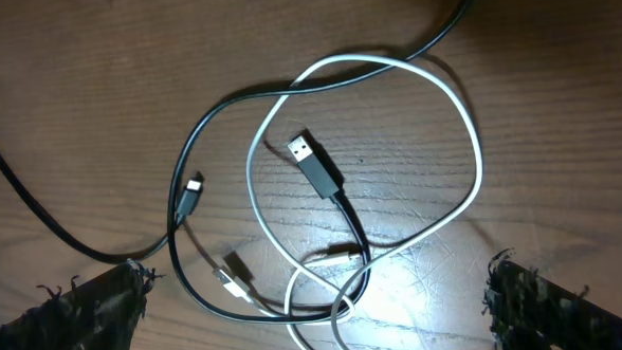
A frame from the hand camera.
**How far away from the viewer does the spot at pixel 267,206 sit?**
22.3 centimeters

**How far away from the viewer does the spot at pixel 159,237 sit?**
25.4 centimeters

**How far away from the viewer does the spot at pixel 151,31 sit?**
21.2 centimeters

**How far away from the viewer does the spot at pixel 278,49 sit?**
19.4 centimeters

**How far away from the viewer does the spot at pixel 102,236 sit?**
26.9 centimeters

